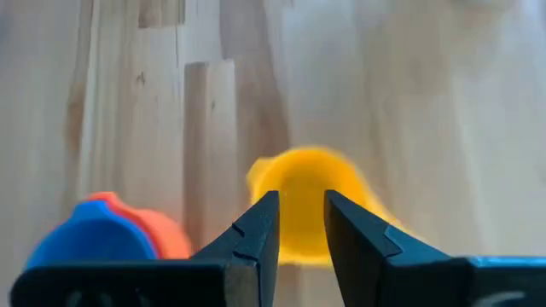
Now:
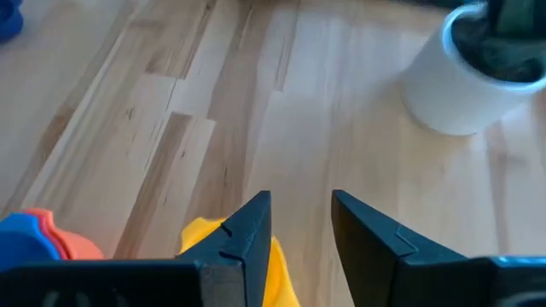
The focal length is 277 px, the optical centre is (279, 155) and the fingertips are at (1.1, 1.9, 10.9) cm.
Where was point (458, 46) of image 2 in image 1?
out of view
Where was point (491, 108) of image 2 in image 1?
out of view
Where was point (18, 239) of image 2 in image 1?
[96, 223]
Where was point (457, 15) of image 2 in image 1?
out of view
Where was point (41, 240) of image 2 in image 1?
[117, 220]
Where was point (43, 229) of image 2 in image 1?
[116, 211]
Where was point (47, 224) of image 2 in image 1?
[116, 205]
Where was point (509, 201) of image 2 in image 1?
out of view
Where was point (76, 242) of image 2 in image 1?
[151, 217]
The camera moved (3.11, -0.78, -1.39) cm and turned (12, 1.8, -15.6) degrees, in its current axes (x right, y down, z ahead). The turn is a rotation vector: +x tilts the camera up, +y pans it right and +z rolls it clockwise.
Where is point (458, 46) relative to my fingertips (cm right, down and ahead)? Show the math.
In image 1: out of view, so can't triangulate
Estimated depth ~ 22.4 cm
Right of the camera ~ 14.7 cm
Down from the camera ~ -8.9 cm
From the fingertips = (right, down, depth) - fingertips = (14.7, -8.9, 22.4) - (1.1, 1.9, 10.9) = (13.6, -10.8, 11.5) cm
Between the fingers? no
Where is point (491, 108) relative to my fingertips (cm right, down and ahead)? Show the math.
In image 1: out of view, so can't triangulate
Estimated depth ~ 23.7 cm
Right of the camera ~ 18.4 cm
Down from the camera ~ -4.0 cm
From the fingertips = (right, down, depth) - fingertips = (18.4, -4.0, 23.7) - (1.1, 1.9, 10.9) = (17.3, -5.9, 12.8) cm
Between the fingers? no
